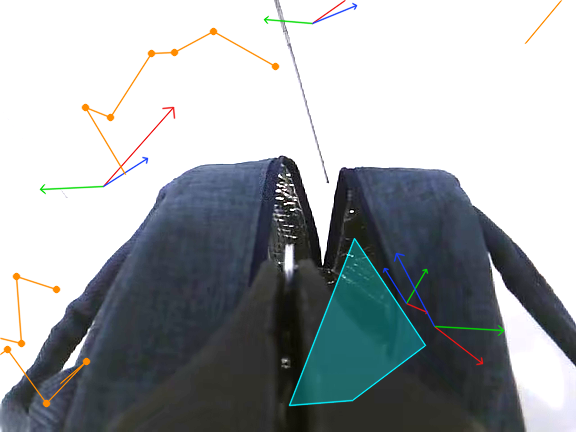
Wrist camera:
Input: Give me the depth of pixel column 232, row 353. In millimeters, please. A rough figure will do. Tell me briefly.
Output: The camera is separated from pixel column 232, row 353 by 77mm.
